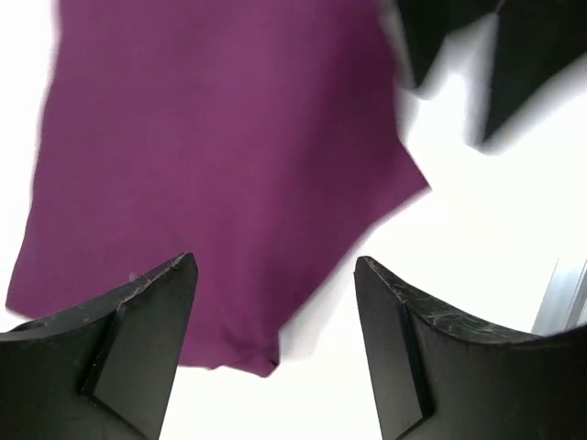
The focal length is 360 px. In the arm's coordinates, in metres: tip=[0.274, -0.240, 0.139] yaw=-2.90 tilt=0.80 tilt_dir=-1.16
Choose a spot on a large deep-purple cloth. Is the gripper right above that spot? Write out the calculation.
Large deep-purple cloth: pixel (221, 130)
Going straight down, the gripper lands at: (300, 237)
Error right in the picture: about -0.049 m
Error up in the picture: about 0.067 m
Picture right, in the arm's axes = (cos(yaw), sin(yaw)) = (cos(-2.90), sin(-2.90)) = (-0.971, -0.239)
Picture up, in the arm's axes = (-sin(yaw), cos(yaw)) = (0.239, -0.971)
Move = error right * picture right + error up * picture up = -0.049 * (-0.971, -0.239) + 0.067 * (0.239, -0.971) = (0.064, -0.053) m
Target = tip + move = (0.274, -0.240) + (0.064, -0.053) = (0.338, -0.293) m
Distance to move = sqrt(0.064^2 + (-0.053)^2) = 0.083 m
Lined up (within 0.02 m)? 0.083 >= 0.02, so no
